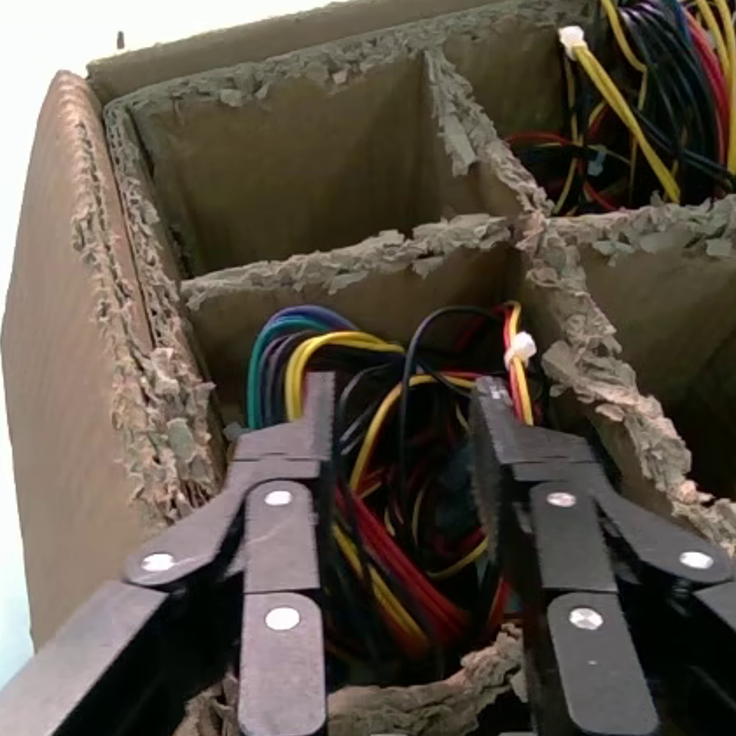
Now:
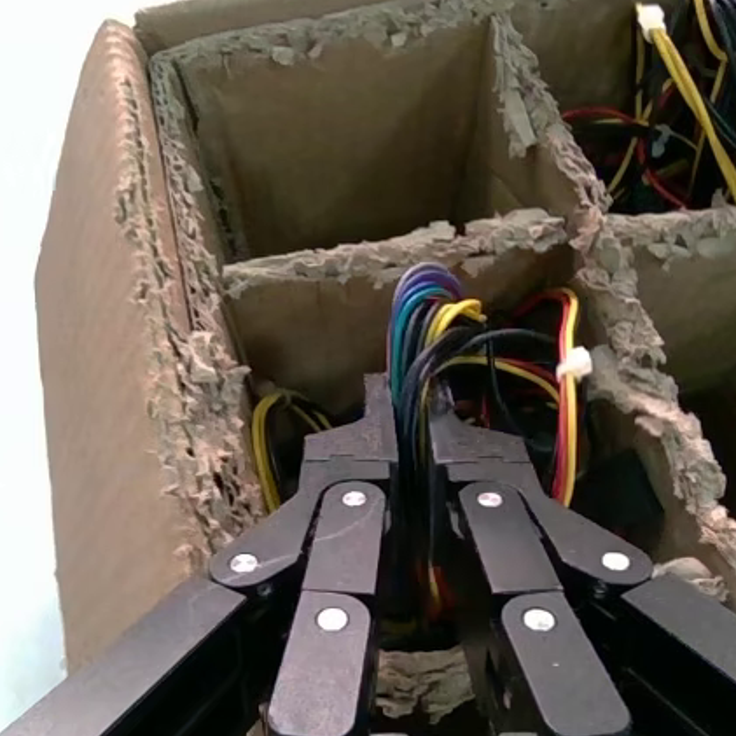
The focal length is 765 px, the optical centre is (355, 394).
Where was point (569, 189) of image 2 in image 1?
[511, 198]
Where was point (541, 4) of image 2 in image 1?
[471, 37]
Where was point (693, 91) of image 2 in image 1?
[619, 99]
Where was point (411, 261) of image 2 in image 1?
[362, 266]
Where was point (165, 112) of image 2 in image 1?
[120, 153]
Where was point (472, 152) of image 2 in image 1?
[422, 185]
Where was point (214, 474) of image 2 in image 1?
[181, 481]
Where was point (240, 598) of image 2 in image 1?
moved
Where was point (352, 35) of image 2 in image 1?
[295, 75]
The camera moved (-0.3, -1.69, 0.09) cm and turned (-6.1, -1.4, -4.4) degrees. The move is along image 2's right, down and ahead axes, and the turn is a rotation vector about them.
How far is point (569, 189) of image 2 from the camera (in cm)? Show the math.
Same point in image 1: (511, 198)
Lens distortion: small
Corrected for the turn = (511, 198) rotated by (6.1, 1.4, 4.4) degrees = (554, 121)
Shift in y = 121 − 189 = -68 px
Pixels from centre = 121 − 394 = -273 px
Depth = (focal length × move down − pixels from centre × move ahead) / shift = (765 × (-1.69) − (-273) × 0.09) / (-68) = (-1292.85 − (-24.57)) / (-68) = -1268.28 / (-68) = 18.7 cm
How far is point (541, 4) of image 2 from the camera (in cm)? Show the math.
Same point in image 1: (471, 37)
Lens distortion: small
Corrected for the turn = (471, 37) rotated by (6.1, 1.4, 4.4) degrees = (530, -58)
Shift in y = -58 − 4 = -62 px
Pixels from centre = -58 − 394 = -452 px
Depth = (focal length × move down − pixels from centre × move ahead) / shift = (765 × (-1.69) − (-452) × 0.09) / (-62) = (-1292.85 − (-40.68)) / (-62) = -1252.17 / (-62) = 20.2 cm
